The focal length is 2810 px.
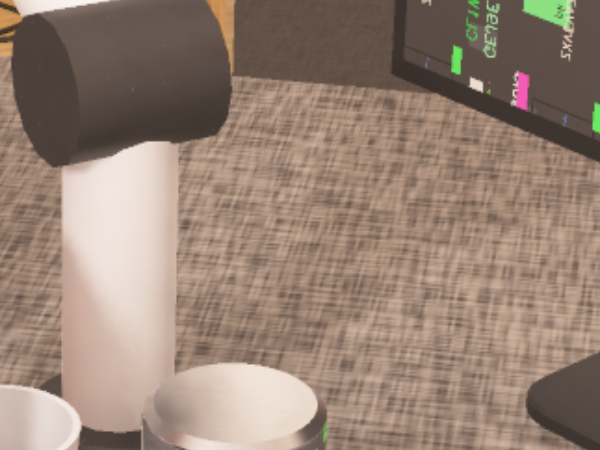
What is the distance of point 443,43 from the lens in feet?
4.701

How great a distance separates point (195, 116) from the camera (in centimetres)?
119.3

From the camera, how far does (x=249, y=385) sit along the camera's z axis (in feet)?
3.731

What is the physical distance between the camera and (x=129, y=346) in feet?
4.041
